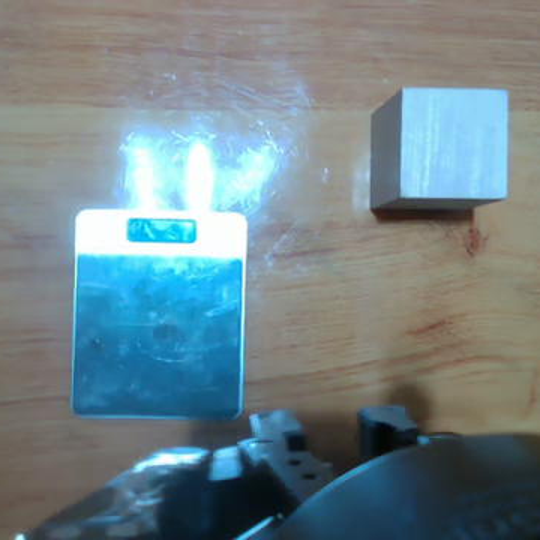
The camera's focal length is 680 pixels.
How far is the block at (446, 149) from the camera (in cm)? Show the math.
Actual span ≈ 7.7 cm
Edges: (371, 149), (507, 149)
Span in the image = 507 - 371 = 136 px
Distance from the camera = focal length · actual span / span in the image = 680 · 7.7 / 136 = 38.5 cm
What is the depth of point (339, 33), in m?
0.430
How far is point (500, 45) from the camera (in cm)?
43.2
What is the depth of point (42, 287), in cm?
42.5
